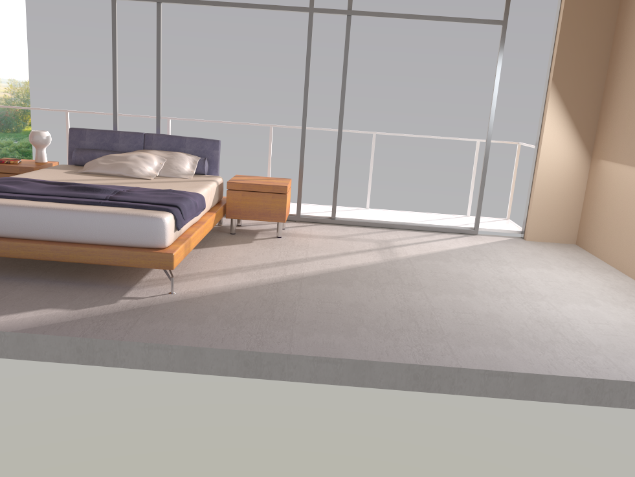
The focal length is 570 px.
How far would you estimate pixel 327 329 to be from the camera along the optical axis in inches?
148

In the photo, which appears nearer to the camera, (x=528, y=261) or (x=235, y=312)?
(x=235, y=312)

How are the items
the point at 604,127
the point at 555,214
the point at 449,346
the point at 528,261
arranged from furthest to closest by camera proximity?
the point at 555,214
the point at 604,127
the point at 528,261
the point at 449,346

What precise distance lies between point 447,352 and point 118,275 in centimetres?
259

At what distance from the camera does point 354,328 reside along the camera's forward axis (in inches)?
150

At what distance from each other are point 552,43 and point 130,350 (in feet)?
18.2

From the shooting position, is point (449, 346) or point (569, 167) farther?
point (569, 167)

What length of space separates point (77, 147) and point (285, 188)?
2.42 m

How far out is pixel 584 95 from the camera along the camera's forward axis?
20.9ft

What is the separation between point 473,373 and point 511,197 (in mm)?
4680

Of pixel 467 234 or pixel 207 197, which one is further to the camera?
pixel 467 234

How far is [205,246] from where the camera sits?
218 inches

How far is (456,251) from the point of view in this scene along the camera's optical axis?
603 cm

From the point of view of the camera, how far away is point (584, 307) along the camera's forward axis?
15.0 ft

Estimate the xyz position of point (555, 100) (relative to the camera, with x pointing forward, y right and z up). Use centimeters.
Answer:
(639, 264, 153)

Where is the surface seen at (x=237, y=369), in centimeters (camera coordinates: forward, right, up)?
(340, -48, -77)

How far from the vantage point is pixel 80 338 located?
133 inches

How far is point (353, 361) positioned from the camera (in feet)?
11.0

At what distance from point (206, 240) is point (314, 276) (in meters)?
1.43

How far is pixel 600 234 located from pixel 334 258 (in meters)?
2.97

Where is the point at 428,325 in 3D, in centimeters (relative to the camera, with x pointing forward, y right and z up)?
(397, 76, -60)

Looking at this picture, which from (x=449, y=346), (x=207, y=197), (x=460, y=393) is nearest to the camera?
(x=460, y=393)

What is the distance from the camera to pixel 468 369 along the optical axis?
11.0ft
